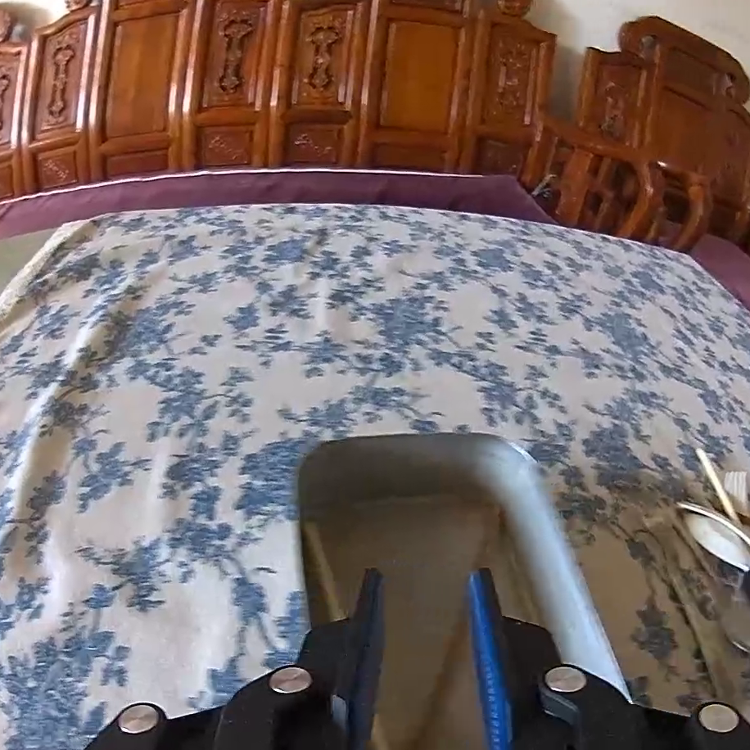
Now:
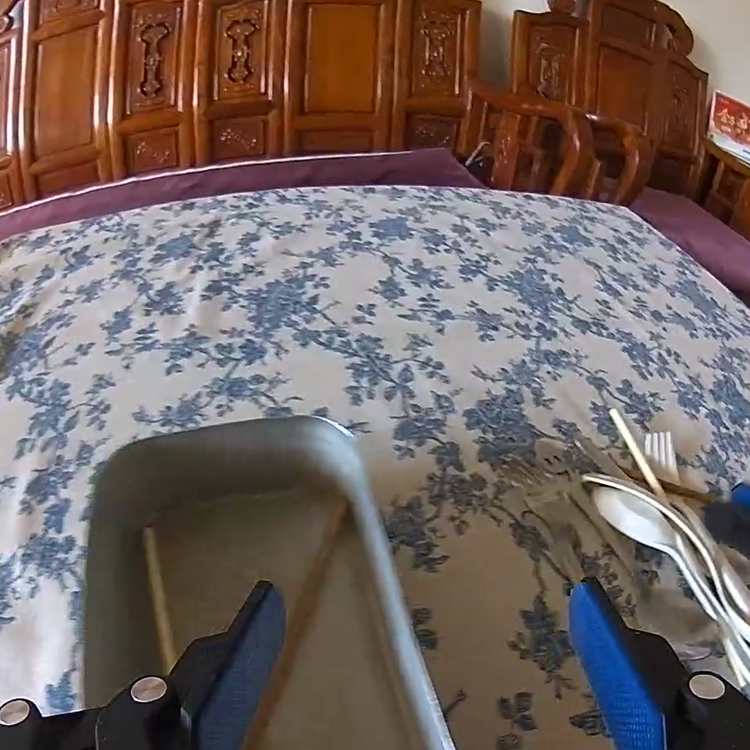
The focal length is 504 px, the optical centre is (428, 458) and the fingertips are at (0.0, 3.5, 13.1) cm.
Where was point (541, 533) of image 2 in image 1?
[649, 548]
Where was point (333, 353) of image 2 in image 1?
[465, 375]
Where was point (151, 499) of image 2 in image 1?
[320, 495]
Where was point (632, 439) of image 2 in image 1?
[715, 475]
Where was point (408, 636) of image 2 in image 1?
[590, 629]
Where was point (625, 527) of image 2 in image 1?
[712, 547]
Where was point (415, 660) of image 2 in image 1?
[600, 649]
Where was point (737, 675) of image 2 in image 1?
out of view
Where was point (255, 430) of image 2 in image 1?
[442, 442]
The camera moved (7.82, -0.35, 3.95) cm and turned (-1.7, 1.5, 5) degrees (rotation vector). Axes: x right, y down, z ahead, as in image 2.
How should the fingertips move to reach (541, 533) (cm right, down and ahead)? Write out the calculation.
Same point in image 1: (649, 548)
Lens distortion: too large to triangulate
Depth by eye: about 26.7 cm
Right of the camera = (x - centre x) * depth / focal length = (541 - 428) * 26.7 / 504 = 6.0 cm
Down from the camera = (y - centre y) * depth / focal length = (533 - 458) * 26.7 / 504 = 4.0 cm
From the fingertips = (right, down, depth) - fingertips = (6.0, 4.0, 26.7) - (0.0, 3.5, 13.1) = (6.0, 0.5, 13.6) cm
Between the fingers? no
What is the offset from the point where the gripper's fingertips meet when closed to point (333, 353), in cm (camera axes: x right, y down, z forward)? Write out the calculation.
Same point in image 1: (465, 375)
Lens distortion: small
Corrected for the turn = (465, 375) rotated by (1.7, -1.5, -5) degrees = (444, 357)
Shift in x = 444 - 333 = 111 px
Pixels from centre = 444 - 428 = 16 px
Depth = (focal length * move right - pixels from centre * move ahead) / shift = (504 * 7.82 - 16 * 3.95) / 111 = (3941.28 - 63.2) / 111 = 3878.08 / 111 = 34.9 cm
Right of the camera: about -6.8 cm
Down from the camera: about -7.5 cm
From the fingertips = (right, down, depth) - fingertips = (-6.8, -7.5, 34.9) - (0.0, 3.5, 13.1) = (-6.8, -11.0, 21.8) cm
Between the fingers? no
